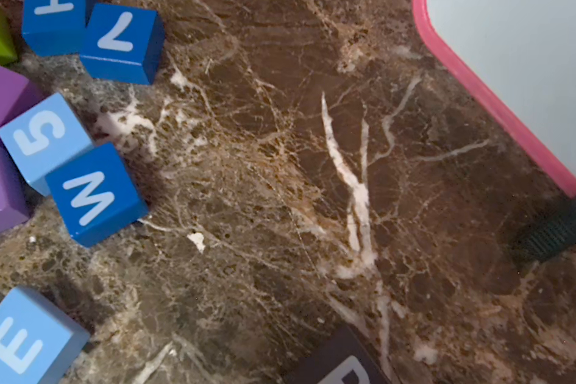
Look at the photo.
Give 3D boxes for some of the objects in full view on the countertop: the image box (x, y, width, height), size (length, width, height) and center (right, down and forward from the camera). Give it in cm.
light blue block: [79, 4, 86, 81]; [3.2, 2.9, 1.5]; [-7.6, -6.2, 19.5] cm

